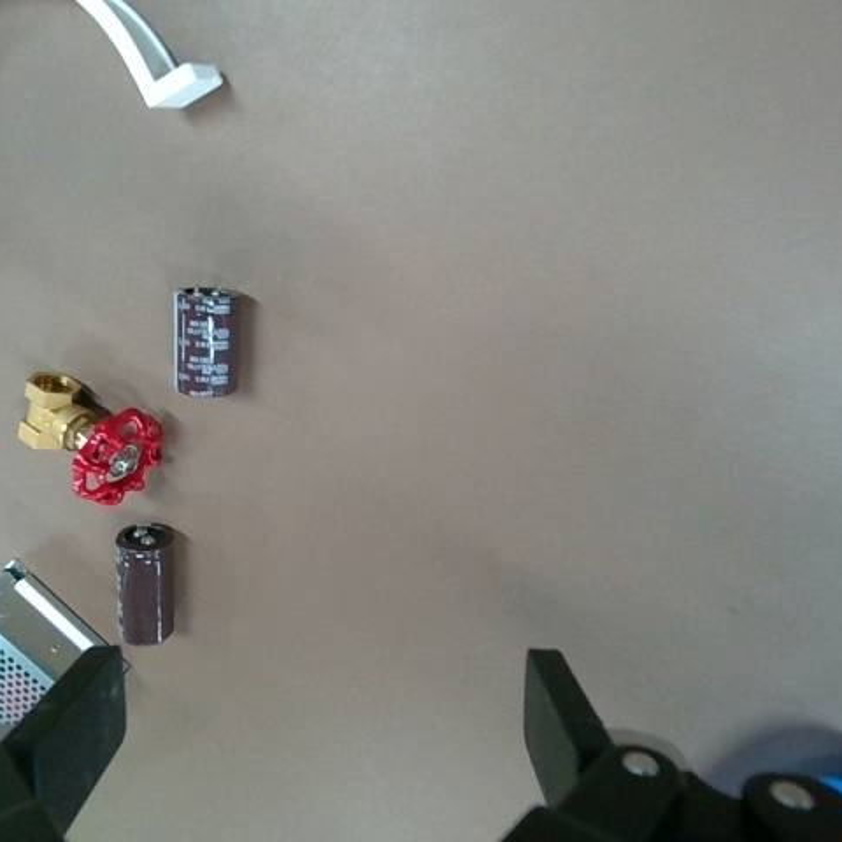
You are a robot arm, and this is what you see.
Input: Estimate the actual length of the dark brown cylindrical capacitor near (144, 544).
A: 105 millimetres
B: 166 millimetres
C: 66 millimetres
Output: C: 66 millimetres
Input: The dark brown cylindrical capacitor near (144, 544): how wide?
A: 17 millimetres
B: 10 millimetres
C: 6 millimetres
D: 28 millimetres
Output: D: 28 millimetres
